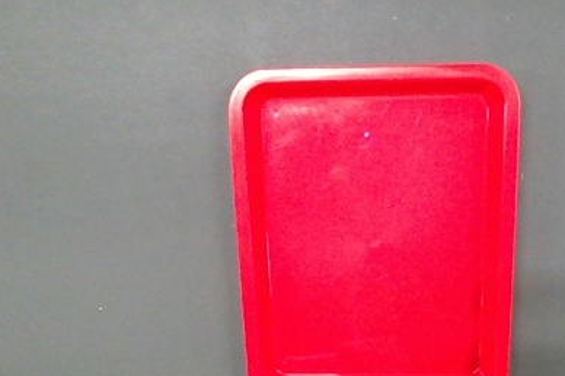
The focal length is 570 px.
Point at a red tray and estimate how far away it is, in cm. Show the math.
Location: (376, 172)
Opposite edges: (238, 235), (513, 235)
Apparent size = 513 - 238 = 275 px
Physical size: about 26.4 cm
Depth = focal length * physical size / apparent size = 570 * 26.4 / 275 = 54.7 cm
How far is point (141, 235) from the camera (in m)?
0.575
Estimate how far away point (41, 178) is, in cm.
56.5
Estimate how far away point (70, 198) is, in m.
0.569
